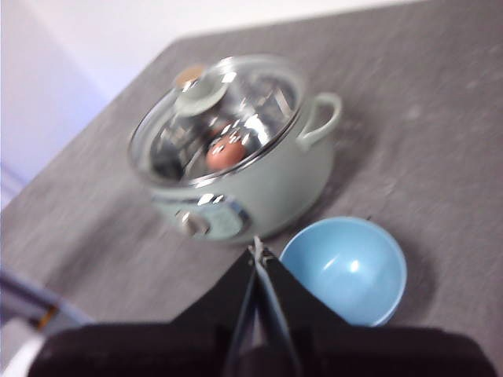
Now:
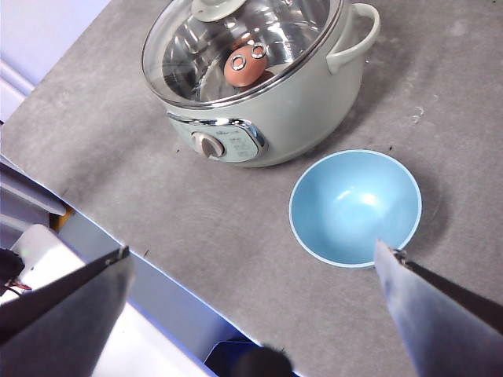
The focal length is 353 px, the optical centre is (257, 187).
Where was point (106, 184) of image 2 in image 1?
[89, 274]
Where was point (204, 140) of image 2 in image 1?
[190, 218]
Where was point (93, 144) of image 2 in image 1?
[79, 235]
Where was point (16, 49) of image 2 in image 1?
[9, 155]
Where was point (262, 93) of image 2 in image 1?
[241, 170]
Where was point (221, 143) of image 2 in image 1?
[206, 220]
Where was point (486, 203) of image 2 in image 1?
[467, 263]
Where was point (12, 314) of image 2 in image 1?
on the gripper
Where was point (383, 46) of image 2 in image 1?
[350, 131]
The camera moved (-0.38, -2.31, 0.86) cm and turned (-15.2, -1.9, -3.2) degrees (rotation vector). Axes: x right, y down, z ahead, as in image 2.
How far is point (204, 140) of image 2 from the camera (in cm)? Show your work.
In image 1: (190, 218)
Lens distortion: small
Without the rotation = (190, 218) rotated by (15.2, 1.9, 3.2) degrees = (202, 120)
Parallax in y = 120 - 140 = -20 px
Pixels from centre = 120 - 187 = -67 px
Depth = (focal length * move down - pixels from centre * move ahead) / parallax = (353 * (-2.31) - (-67) * 0.86) / (-20) = (-815.43 - (-57.62)) / (-20) = -757.81 / (-20) = 37.9 cm
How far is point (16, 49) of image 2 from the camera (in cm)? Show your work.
In image 1: (9, 155)
Lens distortion: small
Without the rotation = (9, 155) rotated by (15.2, 1.9, 3.2) degrees = (15, 43)
Parallax in y = 43 - 49 = -6 px, too small to triangulate
Depth by eye ≈ 125.9 cm
